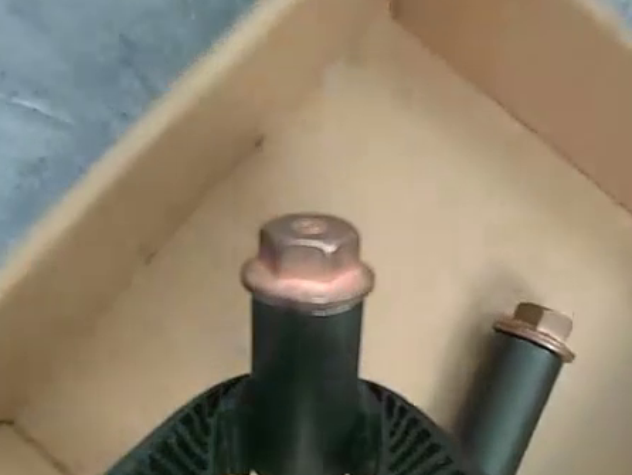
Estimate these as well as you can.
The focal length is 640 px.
Operator: How much distance separates the camera from the point at (109,314)? Roughly is fine. Reply in plain English.
Robot: From the viewpoint of this photo, the point at (109,314) is 17 cm away.
Operator: Can you tell how far the point at (140,336) is from the camera? Roughly is fine. Reply in plain English.
Robot: The distance from the camera to the point at (140,336) is 17 cm.
Operator: Camera-to-point at (424,355) range? Roughly is fine. Reply in plain English.
Robot: Seen from the camera, the point at (424,355) lies at a depth of 17 cm.
Operator: What is the true 3D distance from the point at (547,233) to the box at (536,57)? Roughly is fine. Reply in plain English.
Robot: The real-world distance between the point at (547,233) and the box at (536,57) is approximately 5 cm.
